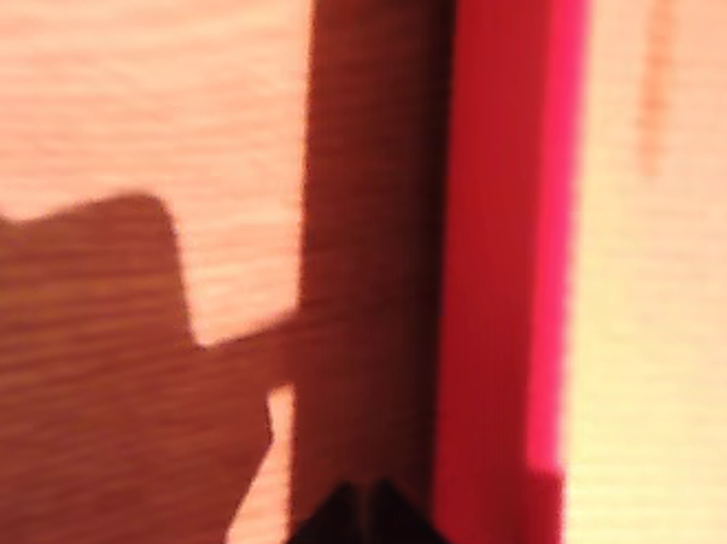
Can you tell how far point column 12, row 109 is from the camera?
[A] 55.5 cm [B] 27.2 cm [C] 6.5 cm [D] 13.3 cm
=> [D]
Roughly how far is point column 109, row 344 from point column 113, row 113 in the actual scene?
[A] 3.3 cm [B] 6.6 cm
=> [A]
Quick check: how far is point column 93, row 166 from point column 181, row 42?
[A] 4.7 cm [B] 2.3 cm
=> [B]
Distance of point column 172, row 212 from the lens?
[A] 14.8 cm [B] 25.7 cm
=> [A]
distance from camera to point column 164, row 42?
[A] 24.4 cm [B] 14.6 cm
=> [B]
How far is it from point column 12, row 109 over to point column 172, row 212?
[A] 2.7 cm [B] 5.7 cm [C] 12.2 cm
=> [A]
Point column 109, row 344 — depth?
[A] 55.3 cm [B] 28.0 cm [C] 14.2 cm
=> [C]
